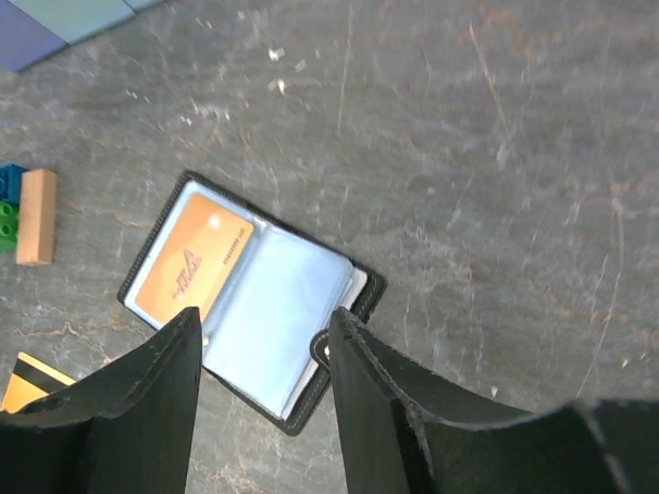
<question>Gripper needs to go left or right to reach the card holder at (293,423)? Answer in a sentence.</question>
<answer>The card holder at (293,423) is positioned to the gripper's right.</answer>
<question>Moving forward 11 inches along where it's aimed, does the hand stay short of the gold card at (209,234)? True or false?</question>
<answer>false</answer>
<question>Give the horizontal offset in the image from the fingertips to the gold card at (209,234). Use inches. Answer in a sentence.</question>
<answer>Measured sideways from the fingers, the position of the gold card at (209,234) is 1.5 inches left.</answer>
